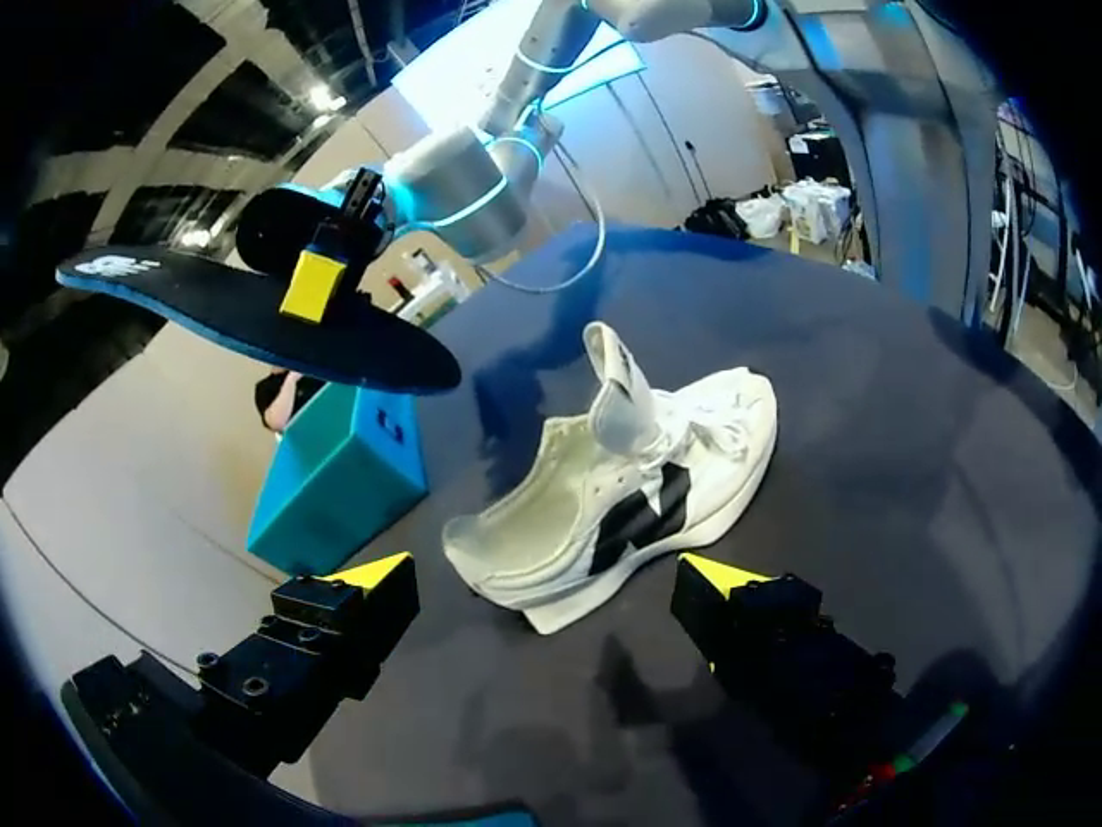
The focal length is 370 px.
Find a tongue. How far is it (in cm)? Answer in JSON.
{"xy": [622, 414], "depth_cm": 19.7}
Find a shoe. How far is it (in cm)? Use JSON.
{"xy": [644, 478], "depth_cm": 23.0}
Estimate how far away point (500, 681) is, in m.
0.26
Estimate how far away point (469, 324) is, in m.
0.84
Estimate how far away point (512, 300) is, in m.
0.80
